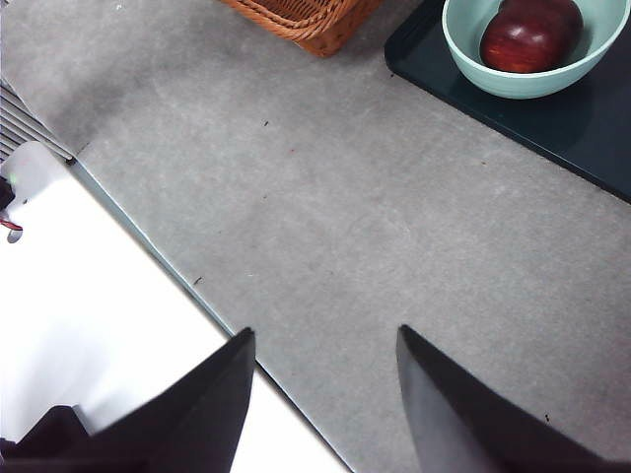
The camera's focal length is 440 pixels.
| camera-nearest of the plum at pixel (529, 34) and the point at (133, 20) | The plum at pixel (529, 34) |
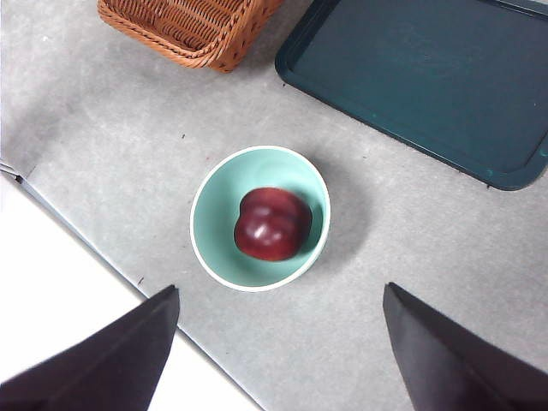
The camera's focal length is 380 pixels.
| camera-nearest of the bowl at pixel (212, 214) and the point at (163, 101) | The bowl at pixel (212, 214) |
